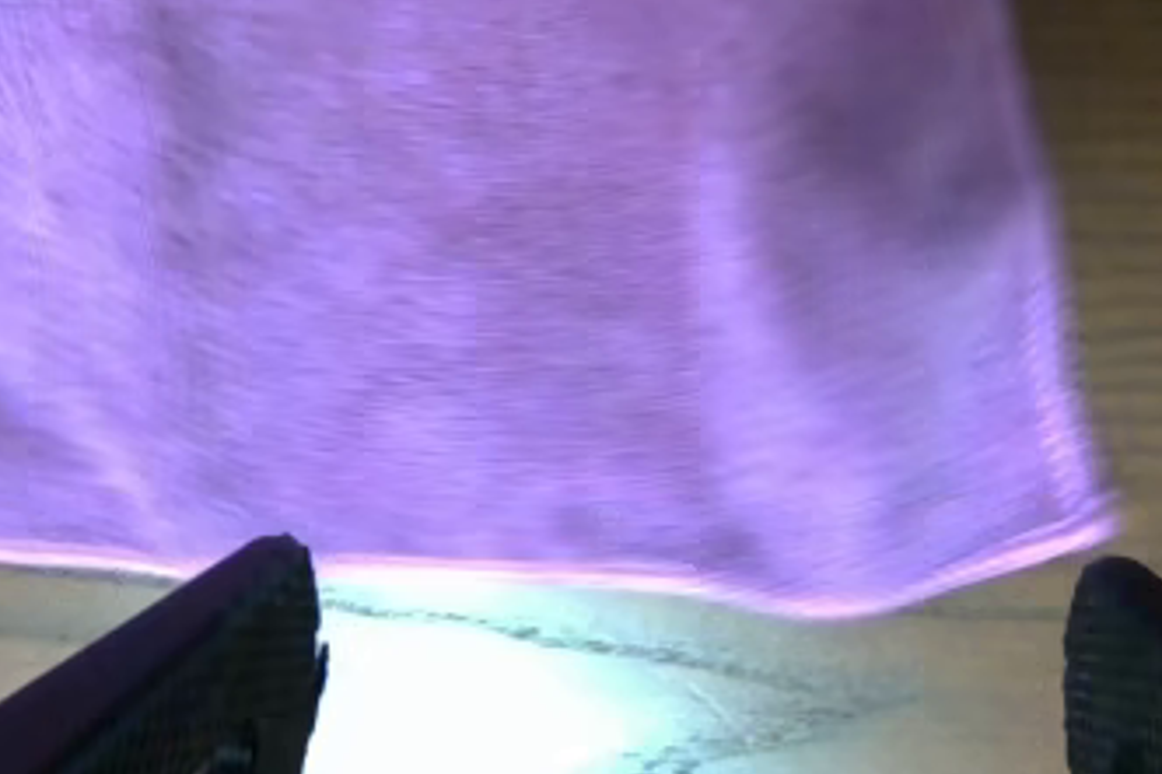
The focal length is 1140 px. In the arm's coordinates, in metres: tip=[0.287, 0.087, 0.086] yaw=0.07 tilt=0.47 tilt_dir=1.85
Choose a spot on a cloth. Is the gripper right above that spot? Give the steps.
Cloth: at (306, 103)
Where the gripper would land: (752, 444)
Error right in the picture ≈ -0.078 m
Error up in the picture ≈ 0.059 m
Picture right, in the arm's axes = (cos(yaw), sin(yaw)) = (cos(0.07), sin(0.07)) = (0.998, 0.070)
Picture up, in the arm's axes = (-sin(yaw), cos(yaw)) = (-0.070, 0.998)
Move = error right * picture right + error up * picture up = -0.078 * (0.998, 0.070) + 0.059 * (-0.070, 0.998) = (-0.082, 0.053) m
Goal = tip + move = (0.287, 0.087) + (-0.082, 0.053) = (0.205, 0.140) m
Length of the move = sqrt((-0.082)^2 + 0.053^2) = 0.098 m
Lined up (within 0.02 m)? 0.098 >= 0.02, so no
